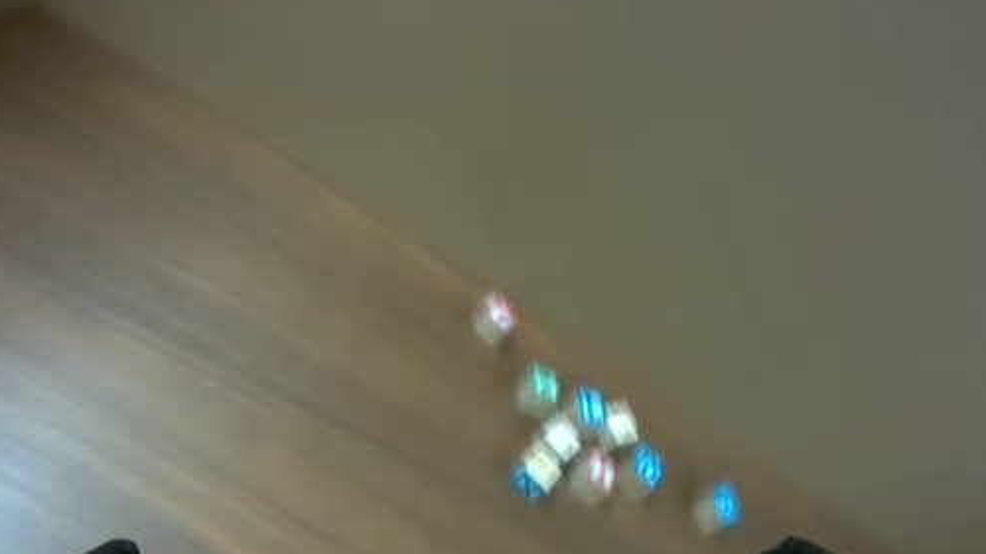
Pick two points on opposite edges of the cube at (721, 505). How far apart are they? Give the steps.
Real size ~ 5.0 cm
Endpoints: (694, 519), (739, 497)
Size in the image = sqrt((739 - 694)**2 + (519 - 497)**2) = 50 px
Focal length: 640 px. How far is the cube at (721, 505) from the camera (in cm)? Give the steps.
Distance from the camera = focal length * real size / size in the image = 640 * 5.0 / 50 = 64.0 cm
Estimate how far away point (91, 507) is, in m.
0.442
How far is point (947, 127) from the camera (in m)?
0.440
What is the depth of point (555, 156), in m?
0.574
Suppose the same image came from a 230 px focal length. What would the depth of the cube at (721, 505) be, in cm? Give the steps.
Distance from the camera = focal length * real size / size in the image = 230 * 5.0 / 50 = 23.0 cm
